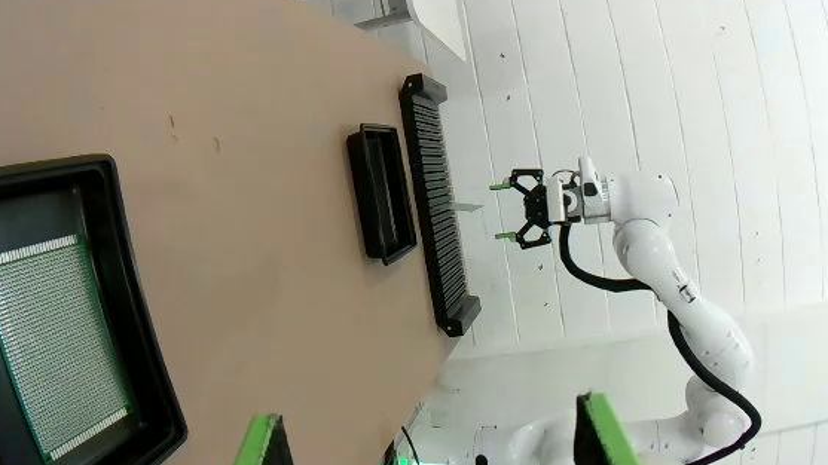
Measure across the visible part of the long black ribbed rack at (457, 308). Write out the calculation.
Actual size ≈ 47.0 cm
Edges: (418, 75), (460, 335)
Apparent size = √((460 - 418)² + (335 - 75)²) = 263 px
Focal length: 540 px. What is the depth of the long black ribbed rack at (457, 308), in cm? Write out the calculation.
Depth = focal length · actual size / apparent size = 540 · 47.0 / 263 = 96.5 cm
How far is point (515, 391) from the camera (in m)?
2.19
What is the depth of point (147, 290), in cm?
33.0
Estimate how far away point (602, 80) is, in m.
1.93
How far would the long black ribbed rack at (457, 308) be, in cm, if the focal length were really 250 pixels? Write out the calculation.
Depth = focal length · actual size / apparent size = 250 · 47.0 / 263 = 44.7 cm
